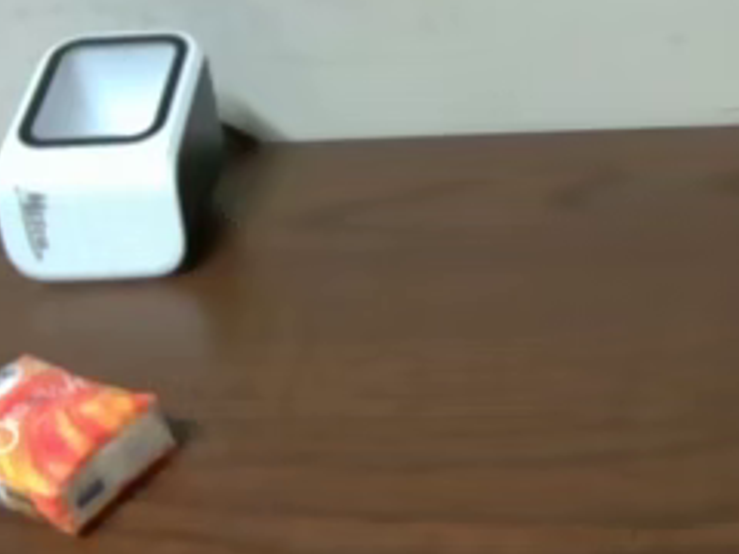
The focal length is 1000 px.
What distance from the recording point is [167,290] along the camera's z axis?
496 mm

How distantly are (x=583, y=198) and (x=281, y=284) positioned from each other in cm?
16.5

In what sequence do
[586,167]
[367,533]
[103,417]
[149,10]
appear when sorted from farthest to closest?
[149,10], [586,167], [103,417], [367,533]

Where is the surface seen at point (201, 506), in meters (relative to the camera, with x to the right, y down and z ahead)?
(-0.056, 0.080, 0.360)

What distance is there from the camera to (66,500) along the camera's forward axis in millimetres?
346

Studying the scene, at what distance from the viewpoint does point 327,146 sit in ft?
2.039

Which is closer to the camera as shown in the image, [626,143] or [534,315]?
[534,315]

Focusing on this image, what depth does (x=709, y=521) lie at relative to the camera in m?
0.315

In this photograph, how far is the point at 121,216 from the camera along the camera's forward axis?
0.488 m

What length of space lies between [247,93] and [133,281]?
169mm

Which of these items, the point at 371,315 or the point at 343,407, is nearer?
the point at 343,407

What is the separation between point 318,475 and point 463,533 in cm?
6.2

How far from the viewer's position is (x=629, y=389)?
380 millimetres

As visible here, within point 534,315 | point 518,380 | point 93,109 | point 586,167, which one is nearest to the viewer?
point 518,380

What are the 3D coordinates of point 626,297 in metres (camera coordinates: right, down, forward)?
(0.116, 0.009, 0.437)

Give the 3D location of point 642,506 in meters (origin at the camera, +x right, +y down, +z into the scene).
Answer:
(0.092, 0.078, 0.327)

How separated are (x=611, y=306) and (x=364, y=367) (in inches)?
4.40

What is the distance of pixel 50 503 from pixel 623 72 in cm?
39.4

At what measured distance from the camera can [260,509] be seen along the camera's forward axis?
35.5 centimetres

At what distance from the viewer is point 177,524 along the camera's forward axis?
354mm

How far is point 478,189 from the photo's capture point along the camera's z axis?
54.7cm

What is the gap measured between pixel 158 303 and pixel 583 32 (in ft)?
0.922

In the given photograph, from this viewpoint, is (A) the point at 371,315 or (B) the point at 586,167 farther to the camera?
(B) the point at 586,167
